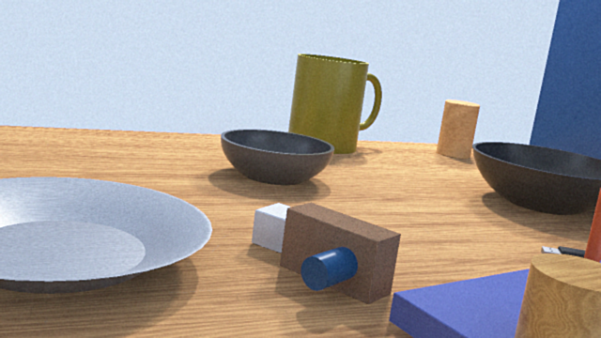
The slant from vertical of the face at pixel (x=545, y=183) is 24 deg.
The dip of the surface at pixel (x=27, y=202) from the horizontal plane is 30 deg.
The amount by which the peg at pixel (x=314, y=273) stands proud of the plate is 28 millimetres.
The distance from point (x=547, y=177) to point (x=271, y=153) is 247 millimetres.
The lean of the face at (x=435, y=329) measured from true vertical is 0 deg.
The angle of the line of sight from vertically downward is 77 deg.
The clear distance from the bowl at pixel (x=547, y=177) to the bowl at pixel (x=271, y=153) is 141 millimetres.
